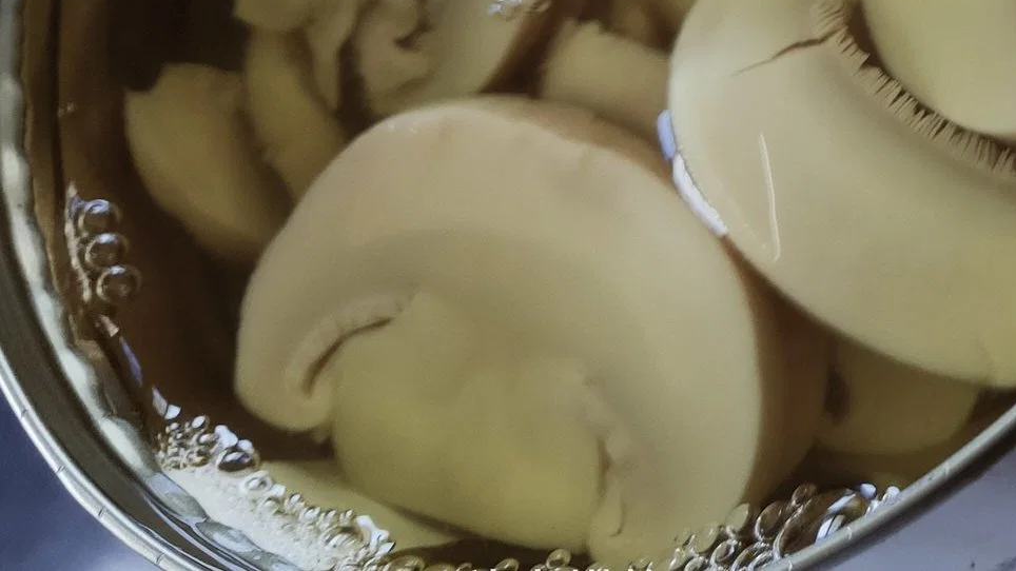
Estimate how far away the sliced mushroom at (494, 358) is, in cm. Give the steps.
Endpoints: (312, 184), (761, 499)
True size ≈ 2.5 cm
Apparent size = √((761 − 312)² + (499 − 184)²) = 548 px
Focal length ≈ 4370 px
Depth = focal length × true size ÷ apparent size = 4370 × 2.5 ÷ 548 = 19.9 cm
